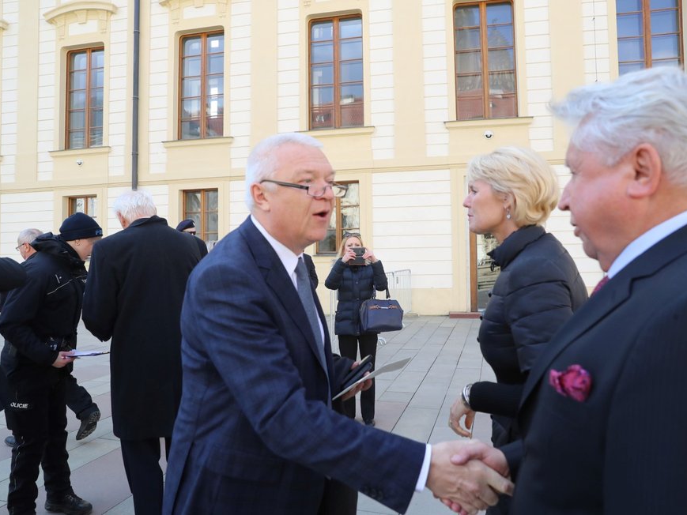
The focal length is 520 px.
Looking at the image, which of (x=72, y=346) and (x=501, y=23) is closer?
(x=72, y=346)

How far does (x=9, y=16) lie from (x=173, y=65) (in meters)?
5.40

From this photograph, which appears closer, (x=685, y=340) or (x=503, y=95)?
(x=685, y=340)

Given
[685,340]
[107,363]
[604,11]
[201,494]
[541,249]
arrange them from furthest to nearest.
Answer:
1. [604,11]
2. [107,363]
3. [541,249]
4. [201,494]
5. [685,340]

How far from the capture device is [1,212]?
1475 cm

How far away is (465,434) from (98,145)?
14623 millimetres

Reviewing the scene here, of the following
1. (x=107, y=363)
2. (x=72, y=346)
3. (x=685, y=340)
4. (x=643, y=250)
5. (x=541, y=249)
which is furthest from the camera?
(x=107, y=363)

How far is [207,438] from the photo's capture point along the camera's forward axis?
154 cm

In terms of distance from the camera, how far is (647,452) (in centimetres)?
81

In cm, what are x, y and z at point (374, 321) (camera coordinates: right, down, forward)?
(31, 65, 525)

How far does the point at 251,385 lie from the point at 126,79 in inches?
576

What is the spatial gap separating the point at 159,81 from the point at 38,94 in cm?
373

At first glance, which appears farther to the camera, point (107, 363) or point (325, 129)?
point (325, 129)

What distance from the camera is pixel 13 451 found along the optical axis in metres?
3.26

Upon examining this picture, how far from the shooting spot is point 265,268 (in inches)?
63.2

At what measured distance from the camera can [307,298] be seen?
1841 millimetres

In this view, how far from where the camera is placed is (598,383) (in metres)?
0.91

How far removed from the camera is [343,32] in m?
13.0

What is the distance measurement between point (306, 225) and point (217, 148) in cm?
1230

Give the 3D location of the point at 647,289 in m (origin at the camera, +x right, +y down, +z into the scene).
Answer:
(0.53, 0.06, 0.92)

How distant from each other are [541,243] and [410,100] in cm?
1085

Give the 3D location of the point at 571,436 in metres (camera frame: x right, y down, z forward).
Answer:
(0.42, 0.33, 0.97)

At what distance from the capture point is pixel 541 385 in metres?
1.12
